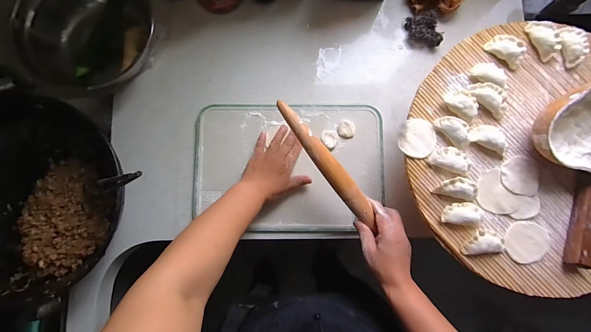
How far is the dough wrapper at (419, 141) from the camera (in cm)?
42.8
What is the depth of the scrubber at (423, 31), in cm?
56.5
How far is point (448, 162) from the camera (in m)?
0.414
